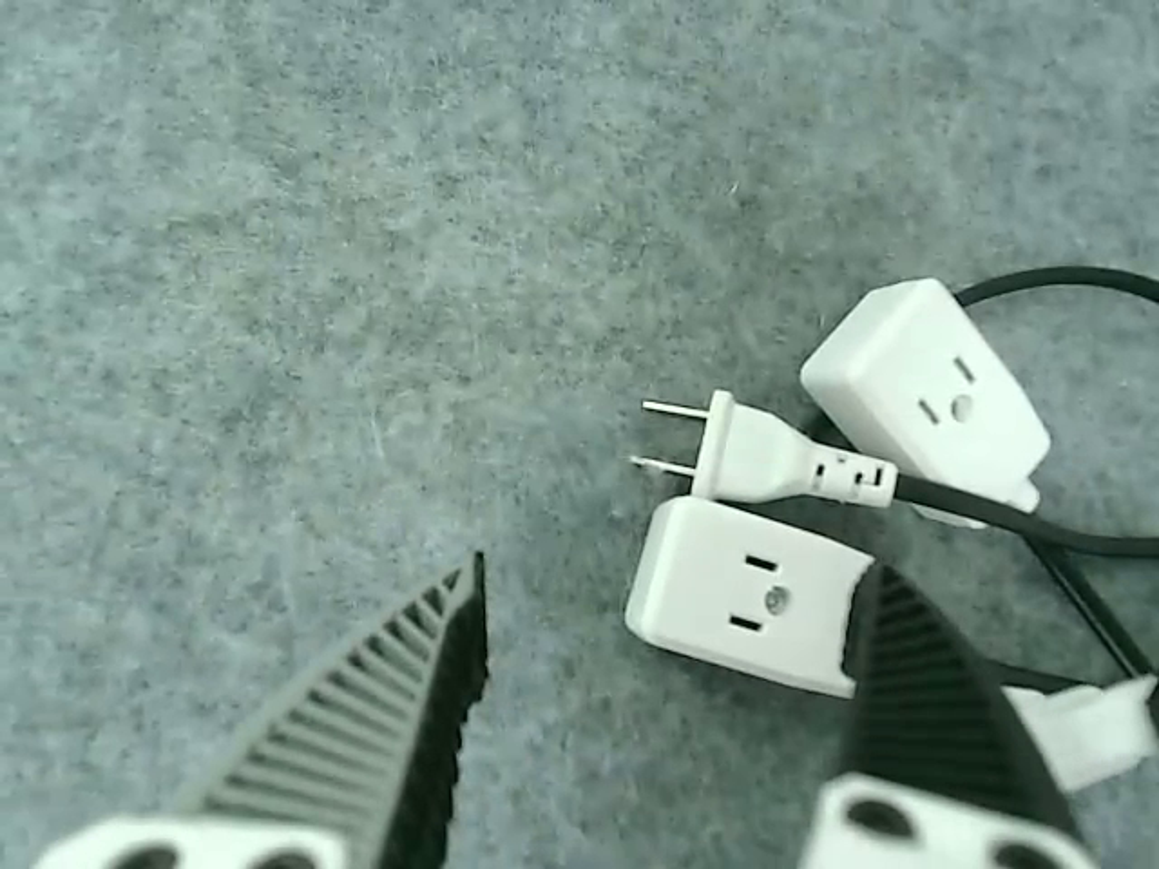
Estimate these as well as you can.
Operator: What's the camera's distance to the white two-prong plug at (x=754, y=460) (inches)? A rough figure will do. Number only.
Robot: 7
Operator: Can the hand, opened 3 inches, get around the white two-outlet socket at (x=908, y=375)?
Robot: Yes.
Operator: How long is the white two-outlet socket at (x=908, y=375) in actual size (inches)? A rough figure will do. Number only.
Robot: 2
